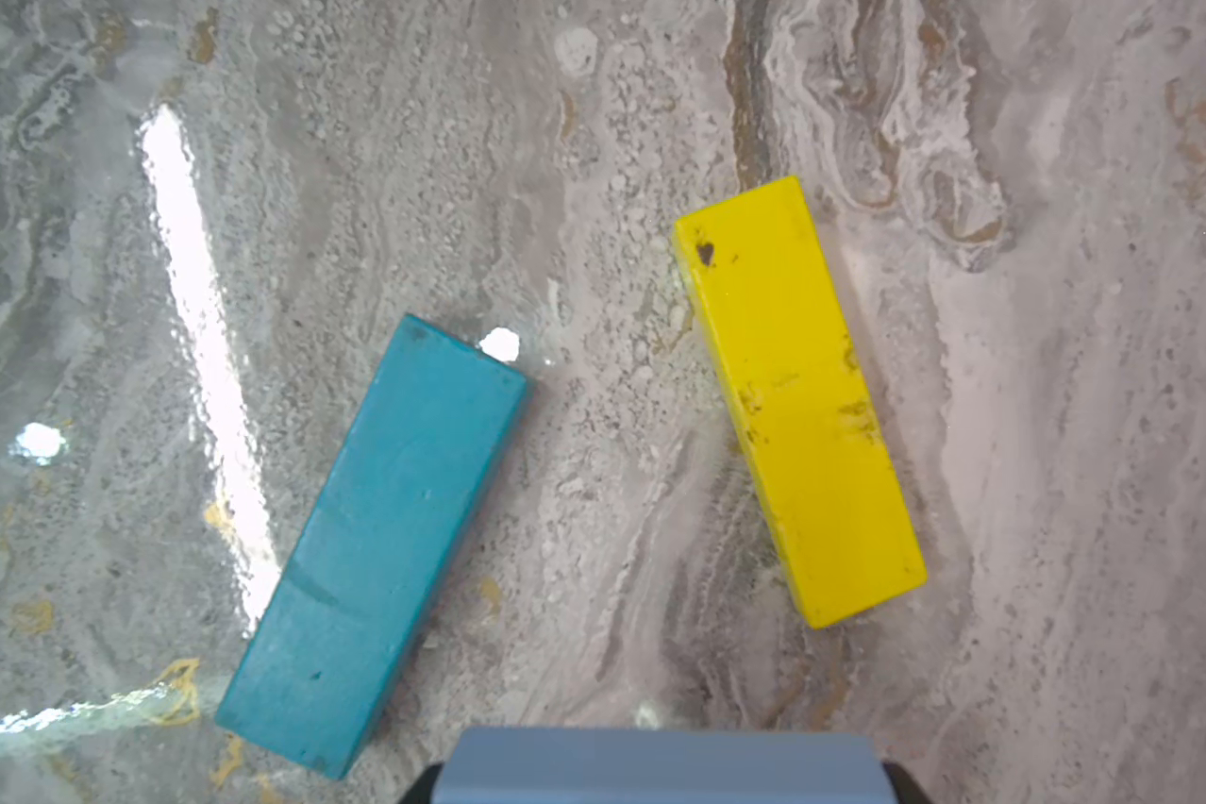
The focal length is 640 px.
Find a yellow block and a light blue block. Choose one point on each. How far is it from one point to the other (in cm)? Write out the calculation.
Yellow block: at (745, 244), depth ~ 13.6 cm
Light blue block: at (431, 425), depth ~ 13.3 cm
Offset across the image ~ 7.5 cm
Depth offset = 13.6 - 13.3 = 0.3 cm
Straight-line distance = sqrt(offset across the image**2 + depth offset**2) = sqrt(7.5**2 + 0.3**2) = 7.5 cm
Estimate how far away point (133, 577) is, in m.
0.14
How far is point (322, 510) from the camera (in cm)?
13.3
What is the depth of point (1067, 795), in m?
0.16
